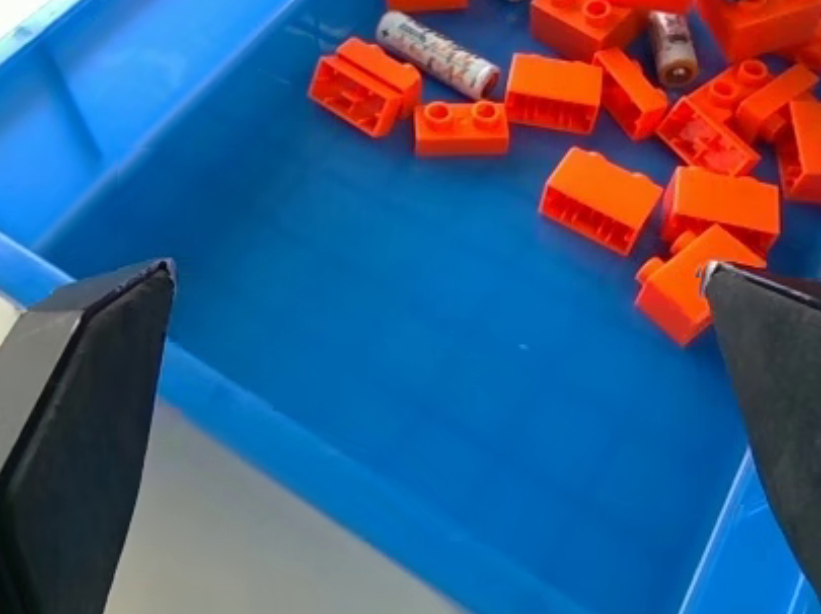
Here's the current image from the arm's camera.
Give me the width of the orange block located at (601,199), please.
2.9 centimetres
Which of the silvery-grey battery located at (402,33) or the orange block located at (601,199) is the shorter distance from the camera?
the orange block
